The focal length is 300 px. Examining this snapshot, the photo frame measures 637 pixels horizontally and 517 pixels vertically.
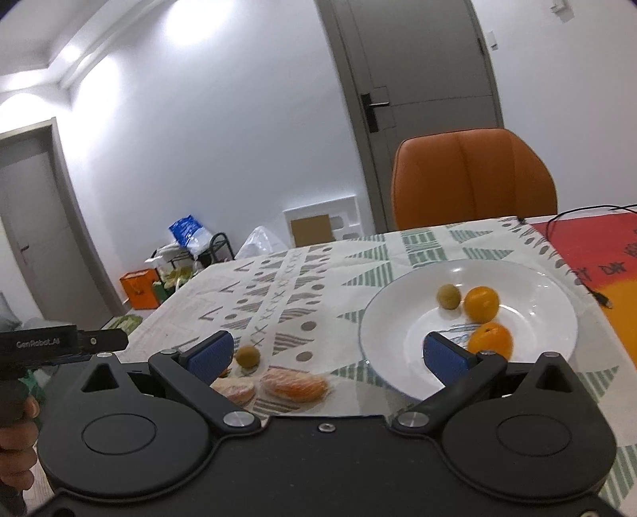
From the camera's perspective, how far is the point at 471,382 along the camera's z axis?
0.069 meters

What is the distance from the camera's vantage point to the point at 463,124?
1.406 meters

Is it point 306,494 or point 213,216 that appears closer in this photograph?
point 306,494

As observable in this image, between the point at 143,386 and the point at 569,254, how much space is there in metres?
0.487

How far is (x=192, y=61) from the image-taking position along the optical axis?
1.463 metres

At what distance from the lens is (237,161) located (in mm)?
1735

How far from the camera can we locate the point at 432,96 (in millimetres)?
1374

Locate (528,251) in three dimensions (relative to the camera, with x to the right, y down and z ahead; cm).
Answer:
(28.2, -1.6, 34.9)

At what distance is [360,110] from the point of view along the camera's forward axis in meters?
1.488

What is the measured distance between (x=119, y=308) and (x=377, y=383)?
2862 millimetres

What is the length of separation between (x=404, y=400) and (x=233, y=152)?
1816mm

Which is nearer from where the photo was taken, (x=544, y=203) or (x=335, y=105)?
(x=544, y=203)

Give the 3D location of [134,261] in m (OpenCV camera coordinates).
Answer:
(-1.721, -0.007, 2.257)

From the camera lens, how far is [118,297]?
2.281 metres

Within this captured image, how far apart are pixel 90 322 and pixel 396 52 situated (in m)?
3.136

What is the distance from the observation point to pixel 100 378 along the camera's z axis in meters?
0.066

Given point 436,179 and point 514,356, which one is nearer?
point 514,356

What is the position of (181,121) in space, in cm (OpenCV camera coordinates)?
(-97.4, -95.0, 165.9)

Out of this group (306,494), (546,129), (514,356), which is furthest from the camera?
(546,129)

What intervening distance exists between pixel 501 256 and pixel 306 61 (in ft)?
5.165

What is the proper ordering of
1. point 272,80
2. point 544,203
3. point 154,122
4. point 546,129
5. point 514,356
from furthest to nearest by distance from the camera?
point 154,122 > point 272,80 > point 546,129 > point 544,203 > point 514,356

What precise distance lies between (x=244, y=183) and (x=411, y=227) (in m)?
1.391

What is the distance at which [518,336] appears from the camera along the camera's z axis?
0.229 meters
